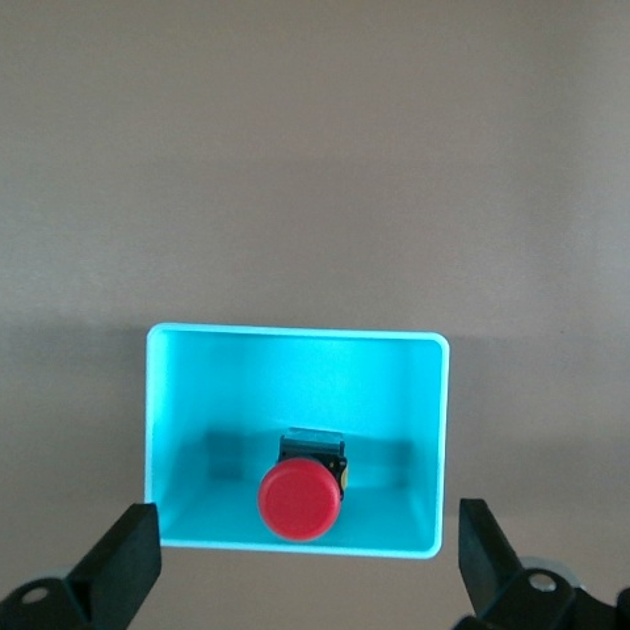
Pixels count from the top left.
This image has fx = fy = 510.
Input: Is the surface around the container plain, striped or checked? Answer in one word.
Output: Plain
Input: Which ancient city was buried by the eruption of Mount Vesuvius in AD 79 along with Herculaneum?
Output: Pompeii was buried by that eruption along with Herculaneum.
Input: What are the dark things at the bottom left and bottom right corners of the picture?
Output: They are the black fingers of the gripper.
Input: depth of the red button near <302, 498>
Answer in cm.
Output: 23.1cm
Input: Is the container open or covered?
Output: It is open at the top, with no lid on it.
